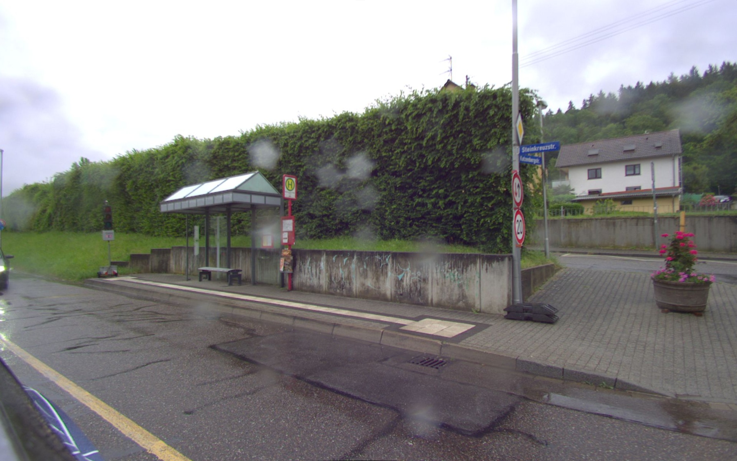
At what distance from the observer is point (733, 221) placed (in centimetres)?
1286

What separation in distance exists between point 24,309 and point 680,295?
1302 cm

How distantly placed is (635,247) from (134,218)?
78.1ft

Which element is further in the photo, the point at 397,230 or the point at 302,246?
the point at 302,246

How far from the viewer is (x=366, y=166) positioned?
1127cm

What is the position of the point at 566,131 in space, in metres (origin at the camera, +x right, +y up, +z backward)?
(3.41, 1.58, -6.42)

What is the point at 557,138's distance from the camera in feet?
21.3

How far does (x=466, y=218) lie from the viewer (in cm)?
946

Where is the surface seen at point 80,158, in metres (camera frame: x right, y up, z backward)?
(-18.67, 4.52, -25.37)

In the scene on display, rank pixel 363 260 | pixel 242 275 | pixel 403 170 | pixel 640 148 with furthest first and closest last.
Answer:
1. pixel 640 148
2. pixel 242 275
3. pixel 403 170
4. pixel 363 260

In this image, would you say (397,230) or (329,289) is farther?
(397,230)

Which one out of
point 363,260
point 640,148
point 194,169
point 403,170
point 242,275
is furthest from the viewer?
point 640,148

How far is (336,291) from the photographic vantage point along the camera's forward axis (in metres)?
9.22

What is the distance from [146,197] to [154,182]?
1.34 meters

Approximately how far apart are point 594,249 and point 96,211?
2700 centimetres

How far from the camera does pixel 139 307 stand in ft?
30.1

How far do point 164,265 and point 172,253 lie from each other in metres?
0.62

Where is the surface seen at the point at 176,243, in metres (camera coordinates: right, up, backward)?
(-8.27, -0.62, -16.98)

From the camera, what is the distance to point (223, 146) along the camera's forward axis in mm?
15557

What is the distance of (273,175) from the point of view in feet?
45.2

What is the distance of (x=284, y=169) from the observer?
529 inches

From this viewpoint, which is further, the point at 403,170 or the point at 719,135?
the point at 719,135

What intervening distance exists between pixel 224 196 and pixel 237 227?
6.05 metres
